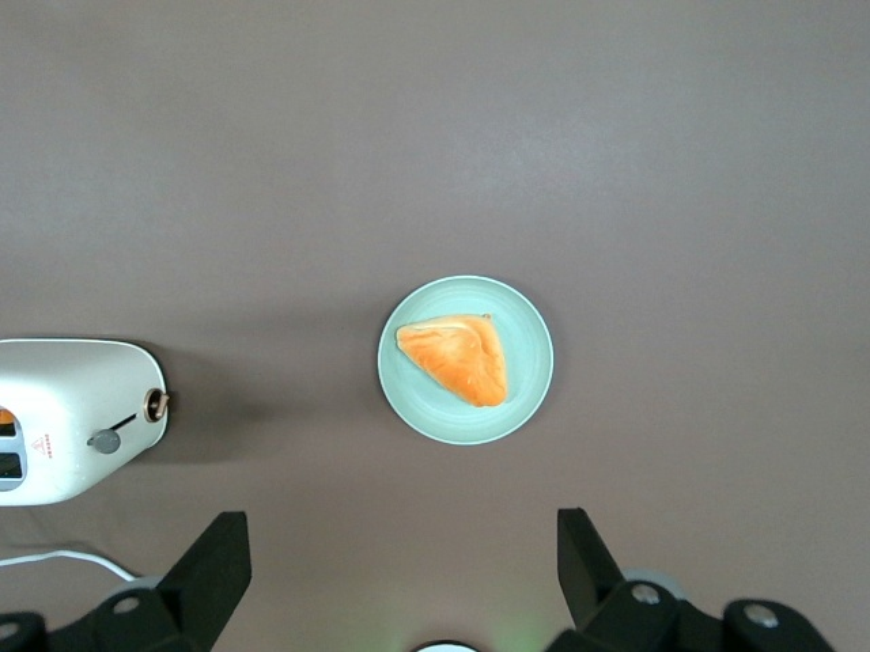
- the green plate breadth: 201 mm
